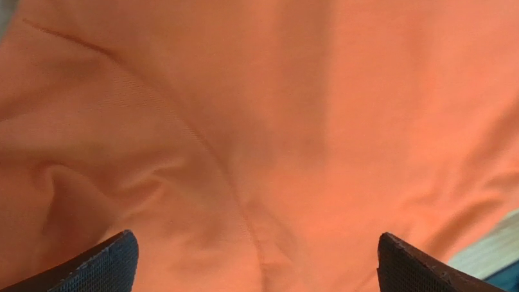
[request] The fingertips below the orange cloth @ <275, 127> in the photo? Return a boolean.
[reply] True
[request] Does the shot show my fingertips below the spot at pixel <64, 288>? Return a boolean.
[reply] False
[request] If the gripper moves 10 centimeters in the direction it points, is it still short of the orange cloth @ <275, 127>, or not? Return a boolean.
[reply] False
